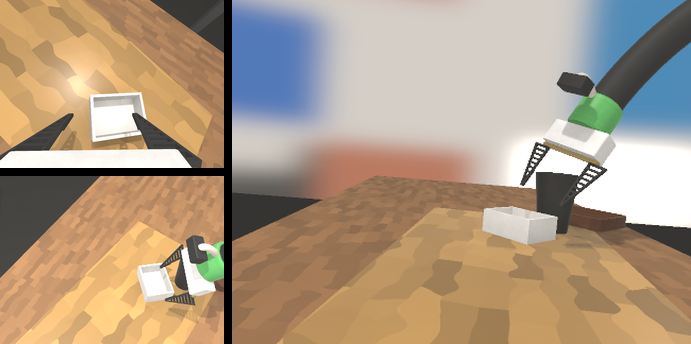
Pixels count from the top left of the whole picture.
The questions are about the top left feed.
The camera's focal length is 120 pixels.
The camera sees the tray at [114, 115] at a depth of 24.4 centimeters.
The vector from the tray at [114, 115] to the surface at [99, 40] has a length of 19.1 centimeters.
The surface at [52, 99] lies at roughly 22.9 centimeters from the camera.
The distance between the lens and the surface at [99, 40] is 30.3 centimeters.
In the depth comparison of the surface at [187, 96] and the surface at [25, 46], the closer one is the surface at [25, 46].
The camera sees the surface at [217, 142] at a depth of 28.6 centimeters.
